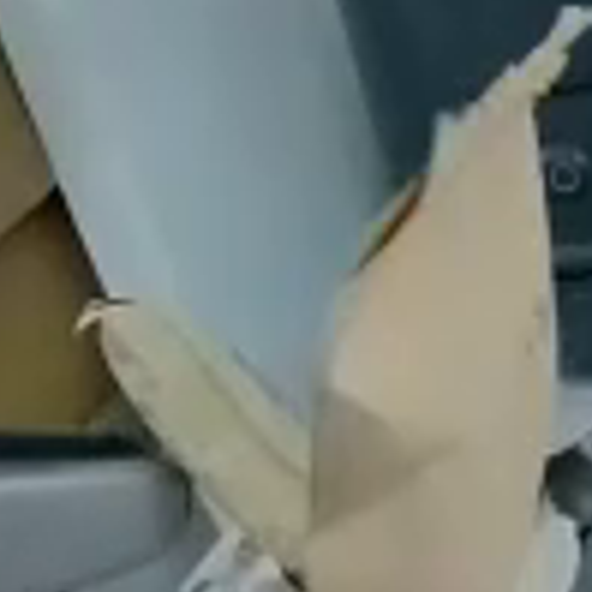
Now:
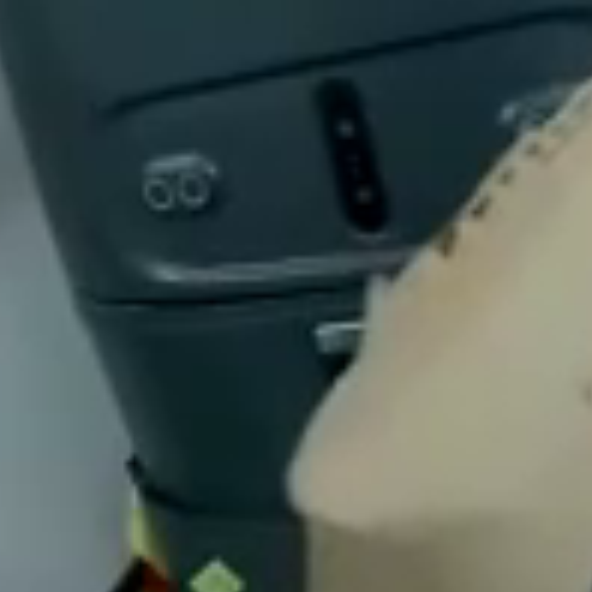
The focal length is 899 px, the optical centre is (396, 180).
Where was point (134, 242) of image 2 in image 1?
hidden
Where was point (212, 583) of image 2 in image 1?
hidden
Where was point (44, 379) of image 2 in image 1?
hidden
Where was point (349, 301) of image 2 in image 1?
out of view
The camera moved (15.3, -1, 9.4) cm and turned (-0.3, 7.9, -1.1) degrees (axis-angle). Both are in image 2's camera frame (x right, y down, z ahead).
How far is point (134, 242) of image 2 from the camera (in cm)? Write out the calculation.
In image 1: hidden, so can't triangulate
Depth ≈ 57.1 cm
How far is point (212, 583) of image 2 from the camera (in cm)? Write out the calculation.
In image 1: hidden, so can't triangulate
Depth ≈ 67.0 cm
